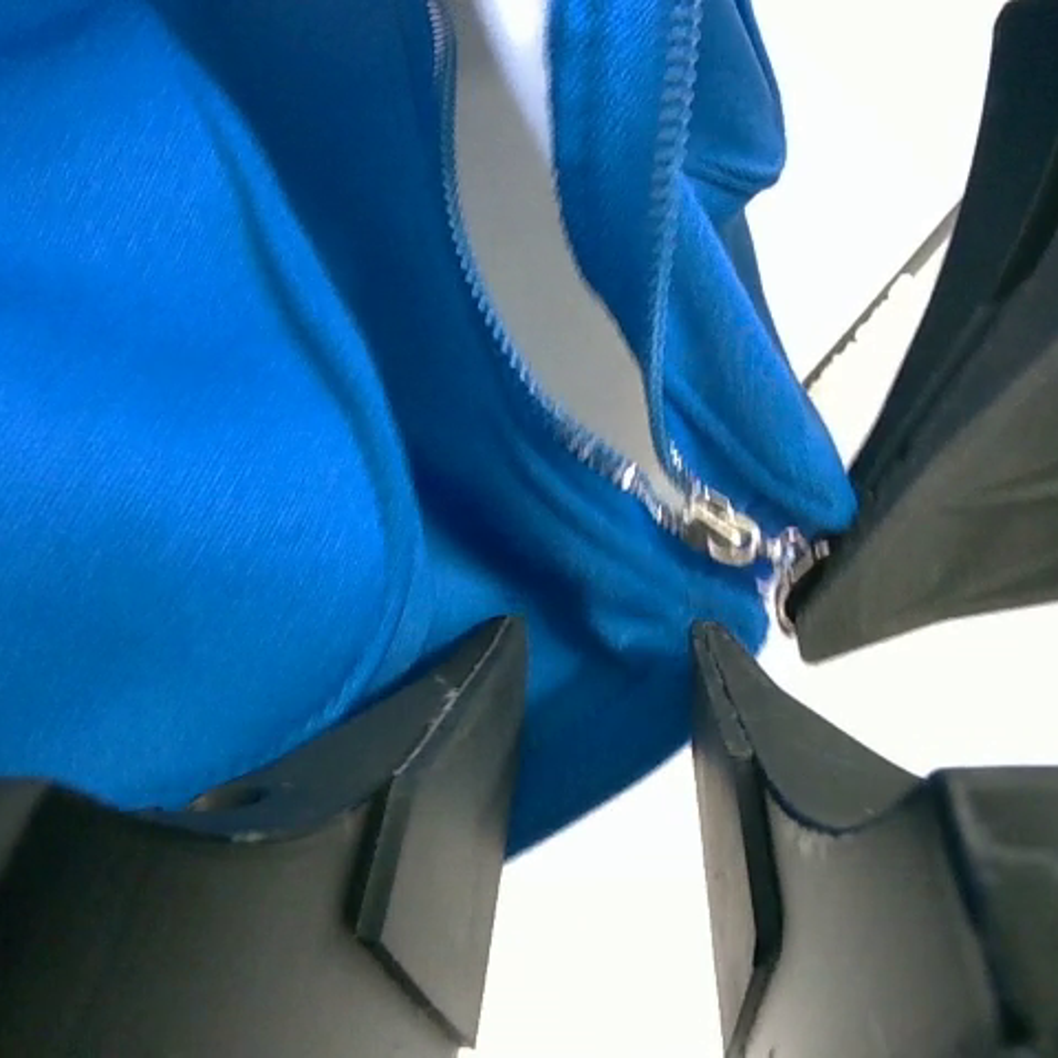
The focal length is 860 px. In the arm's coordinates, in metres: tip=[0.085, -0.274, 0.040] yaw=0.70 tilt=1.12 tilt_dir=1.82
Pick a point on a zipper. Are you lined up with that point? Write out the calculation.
Zipper: at (697, 516)
Spot straight below the gripper: (602, 635)
Offset right in the image ~ 0.010 m
Offset up in the image ~ 0.020 m
Image right, in the arm's axes = (cos(yaw), sin(yaw)) = (cos(0.70), sin(0.70)) = (0.765, 0.644)
Image up, in the arm's axes = (-sin(yaw), cos(yaw)) = (-0.644, 0.765)
Move = offset right * image right + offset up * image up = 0.010 * (0.765, 0.644) + 0.020 * (-0.644, 0.765) = (-0.005, 0.022) m
New position = tip + move = (0.085, -0.274) + (-0.005, 0.022) = (0.080, -0.252) m
Distance to move = sqrt((-0.005)**2 + 0.022**2) = 0.023 m
Lined up (within 0.02 m)? 0.023 >= 0.02, so no
